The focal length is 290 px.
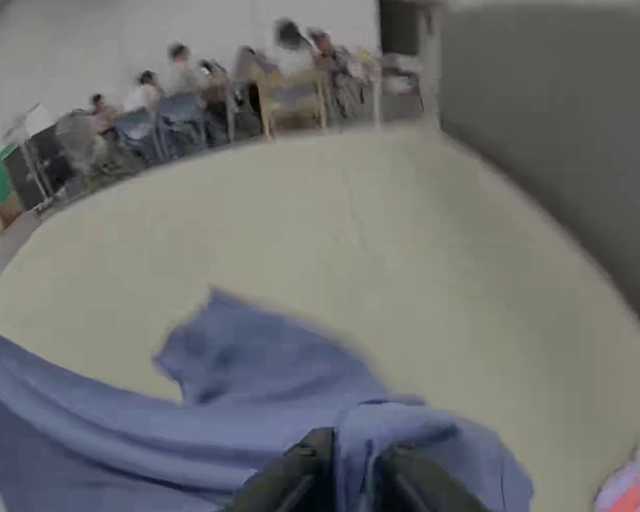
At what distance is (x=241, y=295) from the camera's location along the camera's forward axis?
44.7 centimetres

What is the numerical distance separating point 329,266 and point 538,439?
0.383m

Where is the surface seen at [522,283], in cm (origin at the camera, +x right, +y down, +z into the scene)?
(31.7, 3.2, 38.9)

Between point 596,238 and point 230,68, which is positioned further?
point 230,68

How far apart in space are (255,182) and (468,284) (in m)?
0.615

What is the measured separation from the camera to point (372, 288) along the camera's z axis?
42.0 cm

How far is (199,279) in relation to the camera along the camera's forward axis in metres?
0.497

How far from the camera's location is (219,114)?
121.01 inches

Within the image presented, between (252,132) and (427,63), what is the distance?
4.256m

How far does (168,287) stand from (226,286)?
12.5 cm

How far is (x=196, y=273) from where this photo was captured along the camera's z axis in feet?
1.678

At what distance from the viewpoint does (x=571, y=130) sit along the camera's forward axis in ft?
1.382

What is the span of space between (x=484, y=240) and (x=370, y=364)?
327 millimetres

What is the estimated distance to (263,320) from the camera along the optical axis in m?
0.390

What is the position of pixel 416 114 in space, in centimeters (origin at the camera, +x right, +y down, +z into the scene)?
(127.7, -203.8, 373.3)

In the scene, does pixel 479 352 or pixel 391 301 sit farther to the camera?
pixel 391 301

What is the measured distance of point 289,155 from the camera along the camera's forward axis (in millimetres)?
955

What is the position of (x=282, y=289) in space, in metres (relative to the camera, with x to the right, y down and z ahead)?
(-0.057, 0.050, 0.445)

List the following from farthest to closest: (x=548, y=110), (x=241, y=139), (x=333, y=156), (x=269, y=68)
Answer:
(x=241, y=139) → (x=269, y=68) → (x=333, y=156) → (x=548, y=110)

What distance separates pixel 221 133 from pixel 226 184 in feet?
9.090

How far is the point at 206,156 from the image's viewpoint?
1164mm

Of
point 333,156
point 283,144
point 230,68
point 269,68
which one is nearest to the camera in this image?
point 333,156

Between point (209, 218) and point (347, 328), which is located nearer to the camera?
point (347, 328)
